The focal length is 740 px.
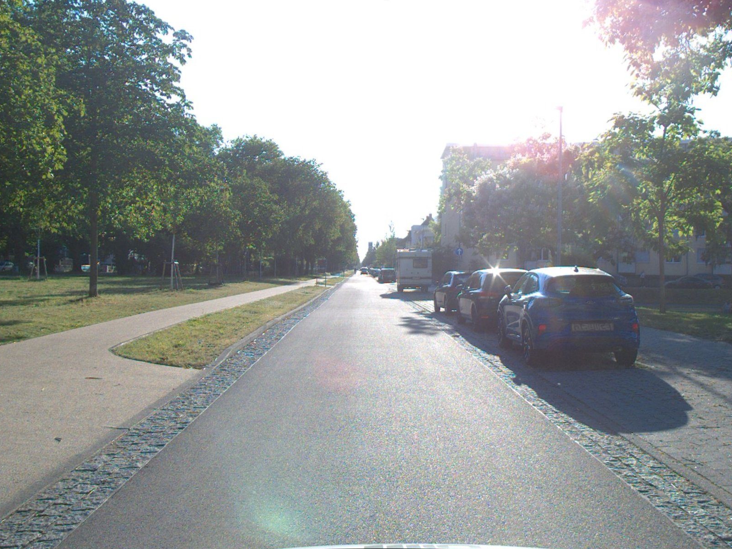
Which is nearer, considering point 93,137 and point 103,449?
point 103,449

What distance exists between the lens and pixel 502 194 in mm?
30148

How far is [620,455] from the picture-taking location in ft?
20.7

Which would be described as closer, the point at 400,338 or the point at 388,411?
the point at 388,411

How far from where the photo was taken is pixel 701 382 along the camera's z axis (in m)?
9.84

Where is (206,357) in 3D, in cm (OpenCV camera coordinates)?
(-261, 128, 1213)

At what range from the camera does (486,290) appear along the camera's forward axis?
58.1 feet

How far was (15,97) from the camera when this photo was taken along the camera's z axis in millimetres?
11950

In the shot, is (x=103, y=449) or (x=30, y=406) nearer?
(x=103, y=449)

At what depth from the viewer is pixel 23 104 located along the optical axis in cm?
1215

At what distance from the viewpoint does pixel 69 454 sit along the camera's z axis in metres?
6.26

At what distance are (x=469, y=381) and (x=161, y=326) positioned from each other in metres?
8.60

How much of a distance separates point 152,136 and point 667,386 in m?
16.8

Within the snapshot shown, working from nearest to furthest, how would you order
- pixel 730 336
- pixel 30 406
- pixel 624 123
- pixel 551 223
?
pixel 30 406 < pixel 730 336 < pixel 624 123 < pixel 551 223

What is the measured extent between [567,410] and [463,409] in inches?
46.4

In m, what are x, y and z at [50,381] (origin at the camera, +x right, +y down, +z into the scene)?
(-3.95, 1.28, 9.37)

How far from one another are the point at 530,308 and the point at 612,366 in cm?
154

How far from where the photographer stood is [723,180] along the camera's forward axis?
20.8 metres

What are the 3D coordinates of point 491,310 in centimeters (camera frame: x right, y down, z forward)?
(299, 82, 1751)

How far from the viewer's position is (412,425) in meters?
7.33

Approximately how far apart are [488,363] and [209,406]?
211 inches

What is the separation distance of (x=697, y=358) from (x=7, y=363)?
34.8 feet

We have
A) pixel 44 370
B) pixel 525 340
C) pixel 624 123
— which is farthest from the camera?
pixel 624 123
